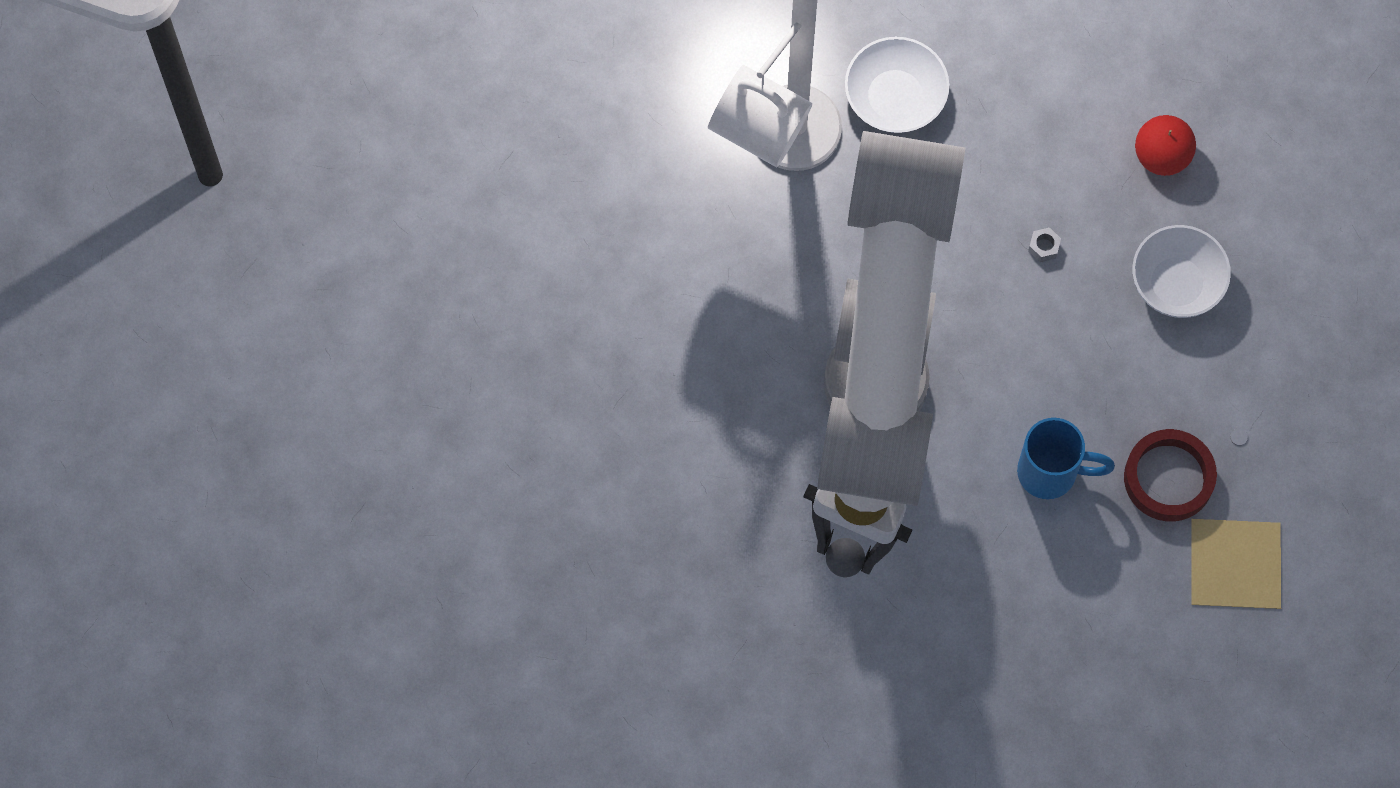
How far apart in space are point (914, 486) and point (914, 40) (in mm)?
891

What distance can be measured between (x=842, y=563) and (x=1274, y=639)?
561mm

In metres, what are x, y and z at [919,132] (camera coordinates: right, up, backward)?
(0.250, 0.298, -3.915)

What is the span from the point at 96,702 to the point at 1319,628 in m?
1.323

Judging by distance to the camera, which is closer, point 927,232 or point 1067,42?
point 927,232

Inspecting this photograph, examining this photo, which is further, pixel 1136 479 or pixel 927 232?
pixel 1136 479

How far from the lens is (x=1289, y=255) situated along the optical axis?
12.691ft

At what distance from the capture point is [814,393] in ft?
12.514

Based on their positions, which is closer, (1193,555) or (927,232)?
(927,232)

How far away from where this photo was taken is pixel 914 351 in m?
3.164

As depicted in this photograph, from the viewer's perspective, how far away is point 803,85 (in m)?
3.769

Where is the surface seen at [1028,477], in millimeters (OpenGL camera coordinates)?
(357, -91, -3738)

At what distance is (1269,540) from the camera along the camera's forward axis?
3.759m

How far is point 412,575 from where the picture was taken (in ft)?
12.290

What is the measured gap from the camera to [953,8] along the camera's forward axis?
396.5cm

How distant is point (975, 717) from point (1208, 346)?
1.647 ft

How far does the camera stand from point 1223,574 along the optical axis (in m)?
3.746
